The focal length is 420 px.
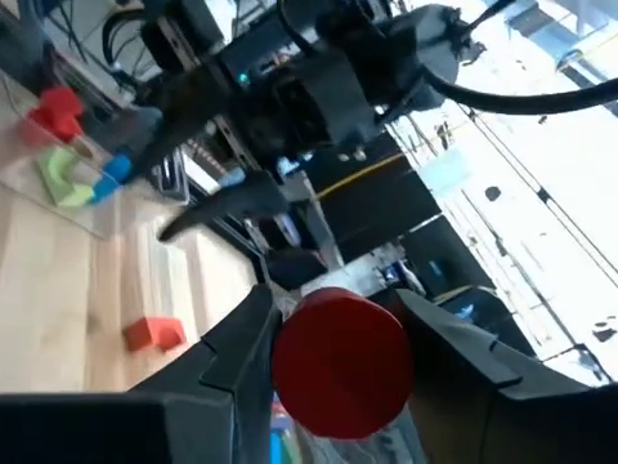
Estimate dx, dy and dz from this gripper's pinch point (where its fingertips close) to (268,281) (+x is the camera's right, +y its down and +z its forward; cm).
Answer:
(-9.3, 8.4, 76.2)

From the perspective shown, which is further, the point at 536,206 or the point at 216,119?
the point at 536,206

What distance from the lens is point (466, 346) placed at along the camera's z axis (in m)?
0.073

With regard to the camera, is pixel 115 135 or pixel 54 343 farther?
pixel 115 135

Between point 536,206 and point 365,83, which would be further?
point 536,206

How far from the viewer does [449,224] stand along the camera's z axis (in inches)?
134.97

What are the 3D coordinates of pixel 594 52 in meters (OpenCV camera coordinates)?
(2.237, -1.412, 3.318)

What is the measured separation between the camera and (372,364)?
85 mm

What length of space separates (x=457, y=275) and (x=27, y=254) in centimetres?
311.1

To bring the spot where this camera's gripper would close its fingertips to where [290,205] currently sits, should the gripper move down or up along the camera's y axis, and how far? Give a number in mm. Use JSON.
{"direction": "up", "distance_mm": 37}

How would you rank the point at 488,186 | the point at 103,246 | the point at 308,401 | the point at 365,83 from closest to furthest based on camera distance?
the point at 308,401, the point at 365,83, the point at 103,246, the point at 488,186

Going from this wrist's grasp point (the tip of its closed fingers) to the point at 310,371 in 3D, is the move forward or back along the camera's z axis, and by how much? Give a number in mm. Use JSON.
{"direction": "back", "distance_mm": 25}

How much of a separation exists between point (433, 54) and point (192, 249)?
1.665 feet

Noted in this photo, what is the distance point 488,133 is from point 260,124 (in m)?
4.396

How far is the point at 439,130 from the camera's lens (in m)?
4.337

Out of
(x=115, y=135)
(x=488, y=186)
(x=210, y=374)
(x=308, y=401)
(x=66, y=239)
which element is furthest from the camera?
(x=488, y=186)

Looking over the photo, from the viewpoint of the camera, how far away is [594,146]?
140.68 inches

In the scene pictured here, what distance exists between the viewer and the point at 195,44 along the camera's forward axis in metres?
0.251

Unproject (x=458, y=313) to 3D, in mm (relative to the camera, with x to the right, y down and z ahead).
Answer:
(1155, 631, 3257)

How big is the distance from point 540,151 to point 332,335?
443.9 centimetres

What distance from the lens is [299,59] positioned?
9.86 inches

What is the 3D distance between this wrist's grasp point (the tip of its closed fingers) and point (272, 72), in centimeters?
19.3

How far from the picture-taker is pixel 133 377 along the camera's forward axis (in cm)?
41.5

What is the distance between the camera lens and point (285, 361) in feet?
0.277

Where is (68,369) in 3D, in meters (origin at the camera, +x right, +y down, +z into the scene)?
(-0.207, 0.118, 0.354)

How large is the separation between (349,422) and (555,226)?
13.757 ft

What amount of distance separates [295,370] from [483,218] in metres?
4.310
